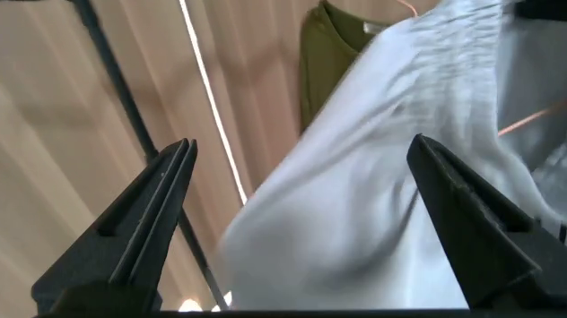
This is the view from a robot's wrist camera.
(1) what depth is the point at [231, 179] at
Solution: around 88.0 cm
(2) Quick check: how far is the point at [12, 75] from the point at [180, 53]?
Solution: around 33.1 cm
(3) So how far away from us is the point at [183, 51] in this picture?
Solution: around 66.8 cm
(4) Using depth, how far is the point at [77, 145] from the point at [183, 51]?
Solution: around 34.3 cm
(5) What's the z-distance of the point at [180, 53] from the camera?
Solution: around 66.9 cm
